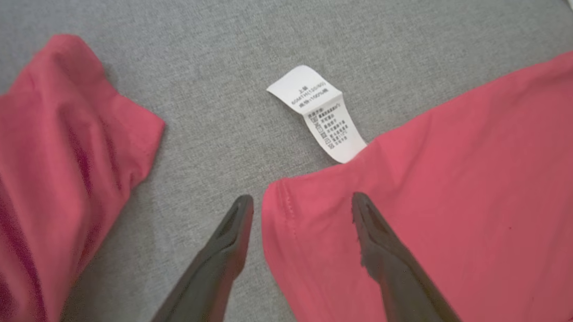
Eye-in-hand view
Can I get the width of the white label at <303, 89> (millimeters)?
~24mm
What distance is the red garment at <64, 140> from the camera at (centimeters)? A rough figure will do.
~10cm
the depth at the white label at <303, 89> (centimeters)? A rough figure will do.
~13cm
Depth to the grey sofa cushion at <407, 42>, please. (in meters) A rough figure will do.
~0.15m
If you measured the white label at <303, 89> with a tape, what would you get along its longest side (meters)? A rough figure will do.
~0.06m
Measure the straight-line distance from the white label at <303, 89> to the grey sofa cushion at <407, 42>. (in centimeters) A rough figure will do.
~7cm
